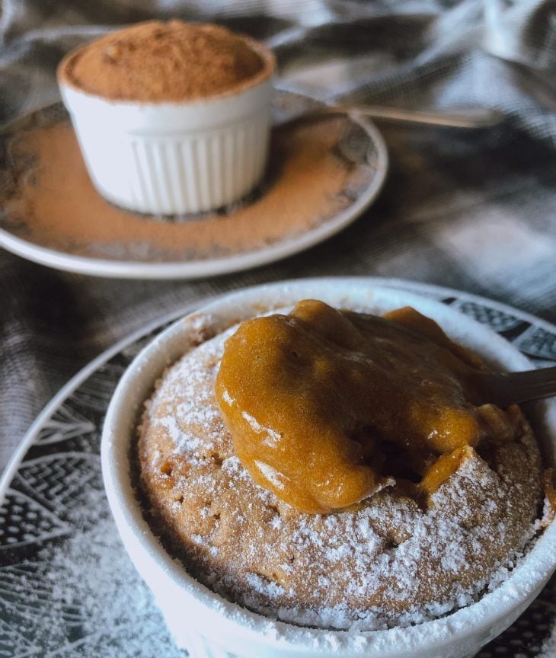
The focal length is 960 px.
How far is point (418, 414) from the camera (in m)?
0.196
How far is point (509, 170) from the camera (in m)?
0.418
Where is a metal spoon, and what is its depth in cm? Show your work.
Position in the image: (406, 116)
Edges: (278, 122), (503, 117)
Apparent span = sqrt((503 - 278)**2 + (122 - 117)**2) = 225 px
True span ~ 10.3 cm
Distance = focal length * true span / apparent span = 960 * 10.3 / 225 = 43.9 cm
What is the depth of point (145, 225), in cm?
36.8
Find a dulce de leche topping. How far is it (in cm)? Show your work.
Position in the image: (350, 405)
Edges: (215, 394), (519, 416)
Apparent span = sqrt((519 - 215)**2 + (416 - 394)**2) = 305 px
True span ~ 6.2 cm
Distance = focal length * true span / apparent span = 960 * 6.2 / 305 = 19.5 cm
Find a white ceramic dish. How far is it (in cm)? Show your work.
Position in the image: (174, 145)
Edges: (81, 150), (267, 141)
Apparent span = sqrt((267 - 81)**2 + (150 - 141)**2) = 186 px
True span ~ 7.1 cm
Distance = focal length * true span / apparent span = 960 * 7.1 / 186 = 36.6 cm
